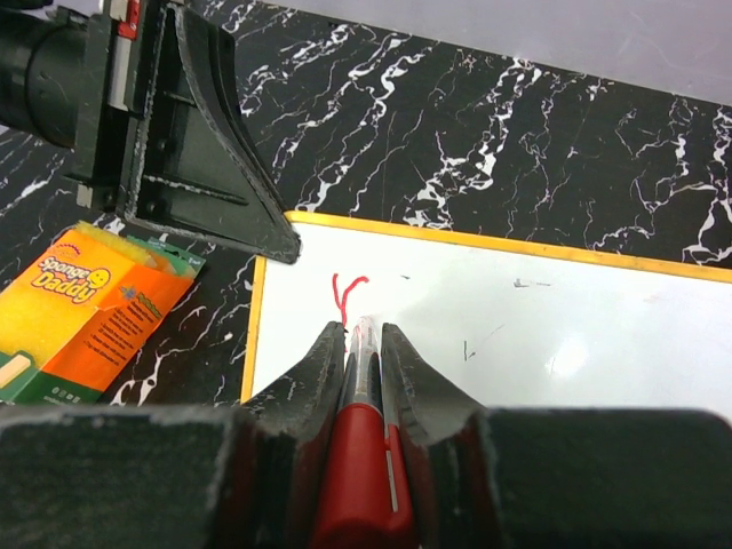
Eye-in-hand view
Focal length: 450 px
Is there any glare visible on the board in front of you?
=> Yes, a bright spot towards the right
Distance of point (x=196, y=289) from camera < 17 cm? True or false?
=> false
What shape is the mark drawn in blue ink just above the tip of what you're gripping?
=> The mark there is red, not blue, and it looks roughly like a letter Y.
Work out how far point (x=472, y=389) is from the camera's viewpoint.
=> 20.7 cm
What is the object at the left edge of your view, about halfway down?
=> A package of Sponge Daddy sponges
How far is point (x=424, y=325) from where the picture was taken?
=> 21.0 cm
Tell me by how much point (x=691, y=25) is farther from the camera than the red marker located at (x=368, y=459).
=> 34.8 cm
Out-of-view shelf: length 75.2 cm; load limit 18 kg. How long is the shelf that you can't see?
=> The shelf is 75.2 cm long.
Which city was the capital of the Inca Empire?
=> Cusco
